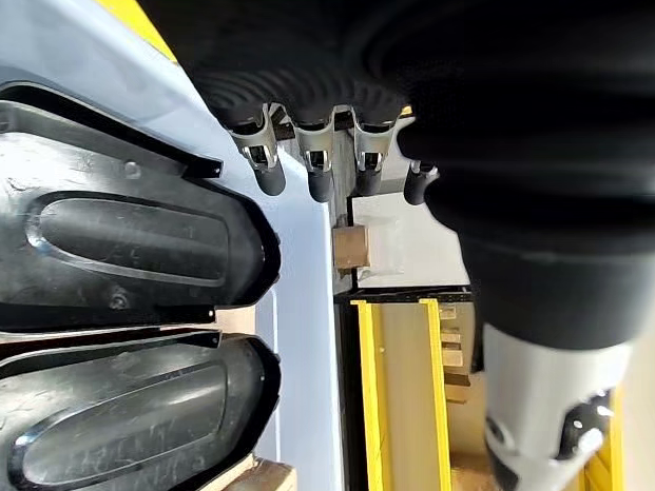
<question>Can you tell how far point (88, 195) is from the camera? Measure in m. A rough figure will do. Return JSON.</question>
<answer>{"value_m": 0.28}</answer>
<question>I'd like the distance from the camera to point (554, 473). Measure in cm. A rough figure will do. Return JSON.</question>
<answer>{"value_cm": 6}</answer>
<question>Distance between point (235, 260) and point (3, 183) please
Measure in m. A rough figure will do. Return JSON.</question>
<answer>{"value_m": 0.22}</answer>
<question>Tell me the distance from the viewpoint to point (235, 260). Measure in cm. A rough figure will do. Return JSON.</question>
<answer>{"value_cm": 41}</answer>
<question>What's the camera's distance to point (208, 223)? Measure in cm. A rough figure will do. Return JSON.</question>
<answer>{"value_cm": 38}</answer>
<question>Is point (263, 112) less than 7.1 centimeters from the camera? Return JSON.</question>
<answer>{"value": false}</answer>
